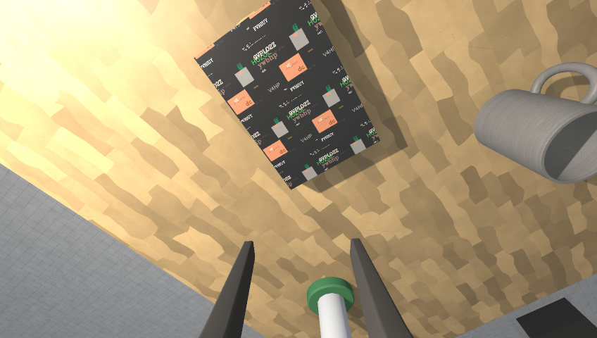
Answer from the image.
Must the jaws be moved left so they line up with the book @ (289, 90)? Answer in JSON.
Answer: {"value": true}
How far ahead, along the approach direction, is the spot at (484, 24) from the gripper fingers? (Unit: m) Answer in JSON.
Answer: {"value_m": 0.250}
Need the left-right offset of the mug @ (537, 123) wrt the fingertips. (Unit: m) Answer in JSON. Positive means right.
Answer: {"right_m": 0.251}
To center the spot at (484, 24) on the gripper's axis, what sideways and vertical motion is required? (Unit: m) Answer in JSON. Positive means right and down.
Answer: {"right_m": 0.220, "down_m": -0.114}
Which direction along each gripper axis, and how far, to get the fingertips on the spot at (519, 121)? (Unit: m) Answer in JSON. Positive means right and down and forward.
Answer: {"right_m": 0.249, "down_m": -0.015, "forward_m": 0.186}
